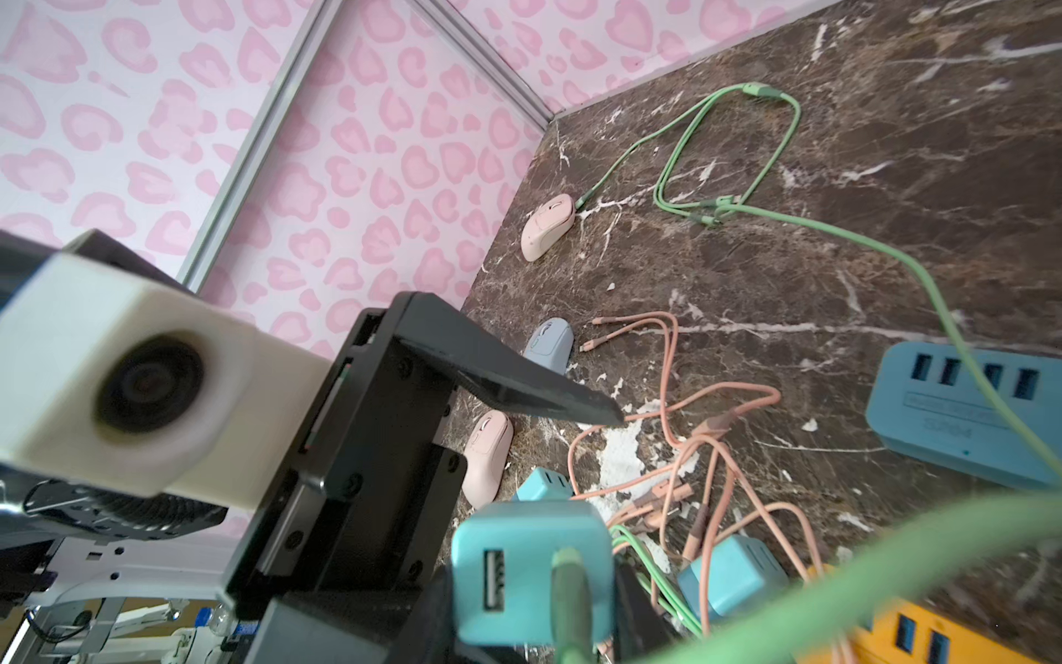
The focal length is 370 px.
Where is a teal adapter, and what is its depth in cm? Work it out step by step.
Position in the image: (547, 485)
Edges: (522, 484), (569, 484)
Size in the image = 569 - 522 = 47 px
True size: about 4.7 cm
Depth = focal length * true size / size in the image = 370 * 4.7 / 47 = 37.0 cm
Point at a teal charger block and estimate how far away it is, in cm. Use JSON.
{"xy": [510, 538], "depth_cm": 9.1}
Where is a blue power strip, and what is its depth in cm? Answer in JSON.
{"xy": [935, 420], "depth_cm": 17.6}
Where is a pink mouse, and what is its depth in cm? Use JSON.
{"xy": [492, 434], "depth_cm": 44.7}
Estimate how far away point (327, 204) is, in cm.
65.5
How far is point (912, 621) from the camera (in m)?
0.159
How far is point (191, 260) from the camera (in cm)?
55.3
